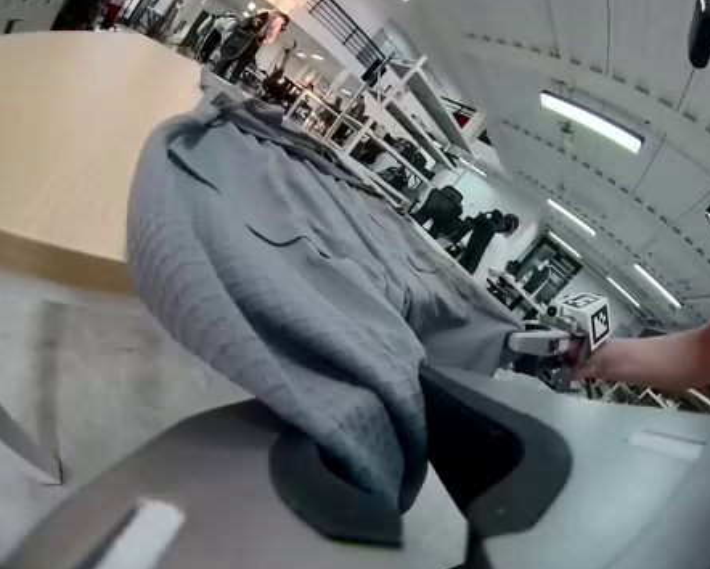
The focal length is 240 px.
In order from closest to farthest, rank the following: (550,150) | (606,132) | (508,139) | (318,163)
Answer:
(318,163), (606,132), (550,150), (508,139)

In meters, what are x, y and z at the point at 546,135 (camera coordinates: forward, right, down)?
(2.584, 2.937, -2.293)

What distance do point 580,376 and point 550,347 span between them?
0.356ft

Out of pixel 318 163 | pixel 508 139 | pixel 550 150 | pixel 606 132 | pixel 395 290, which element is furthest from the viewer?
pixel 508 139

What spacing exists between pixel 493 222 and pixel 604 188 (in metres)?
2.840

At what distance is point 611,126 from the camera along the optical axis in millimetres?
1105

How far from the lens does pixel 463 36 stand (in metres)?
1.957

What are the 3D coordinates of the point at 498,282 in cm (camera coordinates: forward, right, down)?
(190.7, 125.9, 0.7)

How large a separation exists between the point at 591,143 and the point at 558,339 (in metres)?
3.658

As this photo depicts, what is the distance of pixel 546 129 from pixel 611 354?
4038mm

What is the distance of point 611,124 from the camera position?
1093 mm

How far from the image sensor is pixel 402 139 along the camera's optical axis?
280.1 cm

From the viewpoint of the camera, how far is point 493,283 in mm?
1892

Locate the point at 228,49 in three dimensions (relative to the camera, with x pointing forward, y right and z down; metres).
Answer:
(2.257, -1.878, -2.988)

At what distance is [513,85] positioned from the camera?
2.151 metres

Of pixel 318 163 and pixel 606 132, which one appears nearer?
pixel 318 163

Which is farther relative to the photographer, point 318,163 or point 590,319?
point 318,163

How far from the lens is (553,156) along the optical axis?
288.0 cm

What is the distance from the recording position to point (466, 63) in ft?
7.580

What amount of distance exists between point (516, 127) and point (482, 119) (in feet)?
2.181

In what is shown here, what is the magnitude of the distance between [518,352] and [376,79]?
3.160 metres

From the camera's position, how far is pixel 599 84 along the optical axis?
100.2 cm
